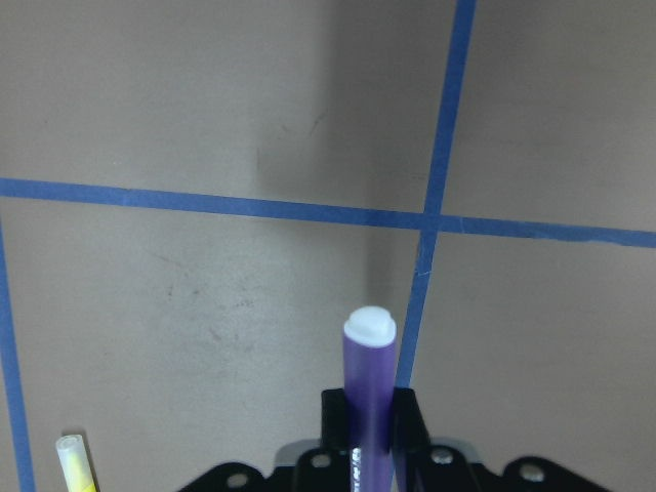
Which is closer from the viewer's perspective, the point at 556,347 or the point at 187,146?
the point at 187,146

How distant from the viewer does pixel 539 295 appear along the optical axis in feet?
1.00

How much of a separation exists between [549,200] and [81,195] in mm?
265

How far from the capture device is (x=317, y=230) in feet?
0.91

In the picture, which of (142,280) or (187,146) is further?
(142,280)

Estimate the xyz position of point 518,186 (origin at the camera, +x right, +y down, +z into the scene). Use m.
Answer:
(0.105, -0.035, 0.277)

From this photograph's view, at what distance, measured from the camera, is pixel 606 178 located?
28.0 cm

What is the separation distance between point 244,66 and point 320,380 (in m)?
0.20

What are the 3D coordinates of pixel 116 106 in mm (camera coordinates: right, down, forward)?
(-113, -72, 245)

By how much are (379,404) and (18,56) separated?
0.24 metres

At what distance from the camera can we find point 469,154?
268mm

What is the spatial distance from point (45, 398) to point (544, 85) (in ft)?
1.16

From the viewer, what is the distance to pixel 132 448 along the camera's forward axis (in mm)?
326

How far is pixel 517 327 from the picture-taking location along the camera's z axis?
12.31 inches

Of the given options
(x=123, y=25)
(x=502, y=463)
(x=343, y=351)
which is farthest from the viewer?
(x=502, y=463)

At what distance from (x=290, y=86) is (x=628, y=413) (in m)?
0.33

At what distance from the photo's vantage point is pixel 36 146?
0.818 feet

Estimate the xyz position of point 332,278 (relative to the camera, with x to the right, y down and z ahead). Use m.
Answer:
(-0.002, 0.019, 0.290)

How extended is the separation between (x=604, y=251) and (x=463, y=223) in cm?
9.4

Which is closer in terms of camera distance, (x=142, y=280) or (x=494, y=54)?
(x=494, y=54)

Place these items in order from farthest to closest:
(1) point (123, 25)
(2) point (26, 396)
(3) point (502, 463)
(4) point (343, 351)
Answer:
1. (3) point (502, 463)
2. (2) point (26, 396)
3. (1) point (123, 25)
4. (4) point (343, 351)

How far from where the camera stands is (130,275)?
28.0 centimetres

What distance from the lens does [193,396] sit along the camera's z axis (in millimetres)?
314
